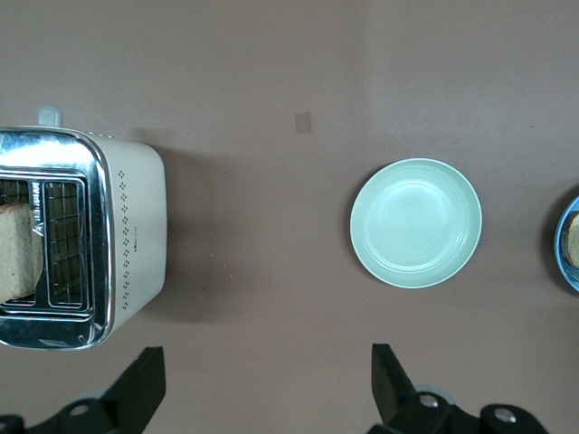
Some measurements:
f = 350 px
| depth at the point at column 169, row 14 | 20.2in |
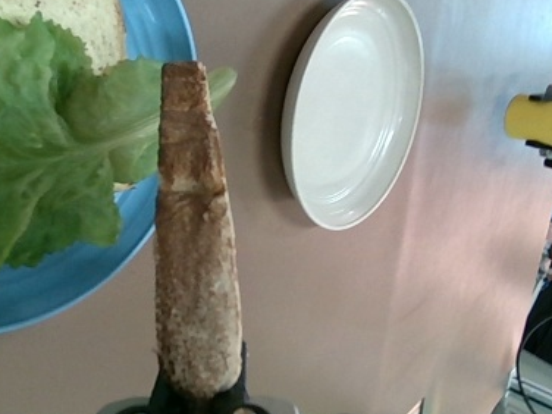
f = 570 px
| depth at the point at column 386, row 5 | 17.9in |
